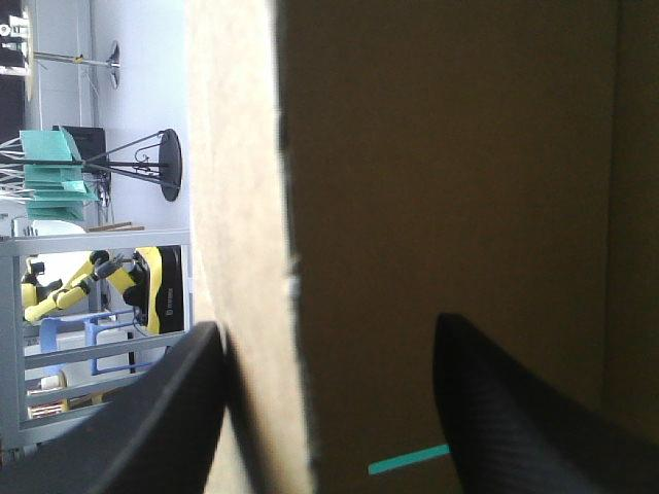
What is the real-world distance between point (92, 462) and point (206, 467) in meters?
0.034

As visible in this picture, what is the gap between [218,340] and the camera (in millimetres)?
105

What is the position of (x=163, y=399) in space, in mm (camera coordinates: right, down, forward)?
(-26, 28, 82)

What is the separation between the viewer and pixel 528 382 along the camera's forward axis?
0.087 metres

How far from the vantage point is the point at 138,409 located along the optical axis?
7.9 centimetres

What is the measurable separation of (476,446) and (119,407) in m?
0.059

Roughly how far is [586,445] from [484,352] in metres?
0.029

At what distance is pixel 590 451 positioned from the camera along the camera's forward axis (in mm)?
66

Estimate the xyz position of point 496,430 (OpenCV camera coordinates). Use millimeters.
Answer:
(26, 32, 77)

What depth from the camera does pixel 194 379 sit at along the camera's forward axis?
0.090m

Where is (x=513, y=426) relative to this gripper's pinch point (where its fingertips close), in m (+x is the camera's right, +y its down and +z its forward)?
(0.025, -0.002, -0.046)

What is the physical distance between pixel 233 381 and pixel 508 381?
57 mm

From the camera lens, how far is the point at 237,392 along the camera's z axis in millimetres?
110

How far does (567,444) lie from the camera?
0.223 feet

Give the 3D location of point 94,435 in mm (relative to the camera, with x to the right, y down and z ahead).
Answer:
(-33, 30, 72)

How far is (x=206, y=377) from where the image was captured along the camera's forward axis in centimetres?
9.5

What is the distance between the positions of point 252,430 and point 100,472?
0.150 ft

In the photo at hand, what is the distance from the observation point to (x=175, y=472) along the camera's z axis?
77mm
